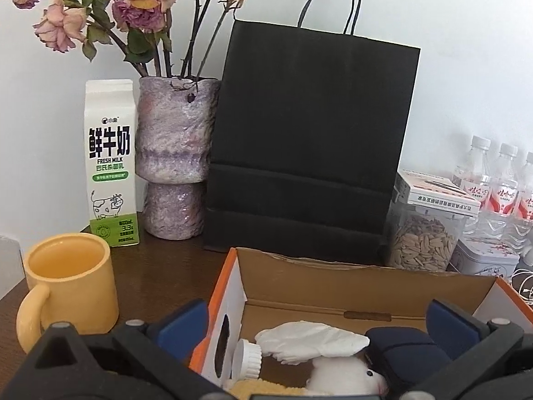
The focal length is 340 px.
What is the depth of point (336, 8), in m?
0.472
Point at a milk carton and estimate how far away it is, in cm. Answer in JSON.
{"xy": [109, 123], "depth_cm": 37.3}
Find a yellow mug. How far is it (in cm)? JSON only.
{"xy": [61, 255], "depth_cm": 28.9}
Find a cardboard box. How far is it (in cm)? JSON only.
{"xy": [262, 291], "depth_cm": 37.9}
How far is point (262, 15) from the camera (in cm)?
47.6
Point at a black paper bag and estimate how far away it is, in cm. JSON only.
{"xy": [313, 108], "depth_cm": 43.4}
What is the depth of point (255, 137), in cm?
44.6
